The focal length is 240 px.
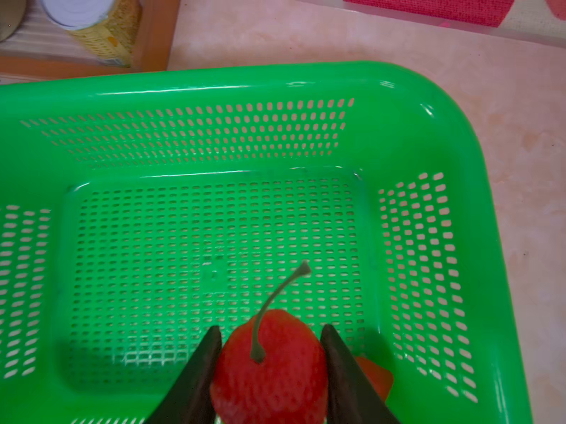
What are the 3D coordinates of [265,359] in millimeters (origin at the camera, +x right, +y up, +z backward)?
(-6, -43, -76)

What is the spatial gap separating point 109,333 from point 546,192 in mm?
445

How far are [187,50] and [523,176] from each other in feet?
1.238

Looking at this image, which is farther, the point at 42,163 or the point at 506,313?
the point at 42,163

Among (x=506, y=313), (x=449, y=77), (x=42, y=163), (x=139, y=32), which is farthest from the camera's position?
(x=449, y=77)

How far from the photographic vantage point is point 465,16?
283 mm

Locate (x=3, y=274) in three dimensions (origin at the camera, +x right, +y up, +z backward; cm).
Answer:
(-23.1, -4.8, -18.0)

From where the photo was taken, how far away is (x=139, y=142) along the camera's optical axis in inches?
7.52

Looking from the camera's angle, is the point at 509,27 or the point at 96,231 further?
the point at 509,27

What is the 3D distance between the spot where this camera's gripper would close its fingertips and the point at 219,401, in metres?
0.028

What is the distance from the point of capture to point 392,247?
0.216 metres

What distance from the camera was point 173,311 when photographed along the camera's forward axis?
0.217m

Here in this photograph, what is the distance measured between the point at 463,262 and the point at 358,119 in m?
0.114

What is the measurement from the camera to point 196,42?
0.264m

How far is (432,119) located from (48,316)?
35.0 centimetres

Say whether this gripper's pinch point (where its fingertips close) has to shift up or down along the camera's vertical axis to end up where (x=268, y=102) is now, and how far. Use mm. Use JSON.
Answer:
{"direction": "up", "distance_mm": 121}

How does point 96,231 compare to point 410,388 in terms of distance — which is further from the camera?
point 96,231

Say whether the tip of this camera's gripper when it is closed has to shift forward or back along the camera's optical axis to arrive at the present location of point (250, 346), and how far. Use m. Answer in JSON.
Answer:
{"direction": "back", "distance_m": 0.018}

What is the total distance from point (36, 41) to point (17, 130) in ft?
0.591

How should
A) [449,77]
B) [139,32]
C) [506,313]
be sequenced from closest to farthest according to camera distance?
[506,313], [139,32], [449,77]

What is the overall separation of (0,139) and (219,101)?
0.546 ft

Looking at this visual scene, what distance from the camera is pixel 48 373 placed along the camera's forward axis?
0.673 feet

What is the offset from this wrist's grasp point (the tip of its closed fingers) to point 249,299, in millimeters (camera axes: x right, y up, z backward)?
(-26, -28, -126)

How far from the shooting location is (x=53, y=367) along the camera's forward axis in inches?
8.19

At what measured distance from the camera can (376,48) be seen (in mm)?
273

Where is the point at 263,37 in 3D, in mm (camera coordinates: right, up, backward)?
(-24, 188, -269)

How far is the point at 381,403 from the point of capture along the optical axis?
6.6cm
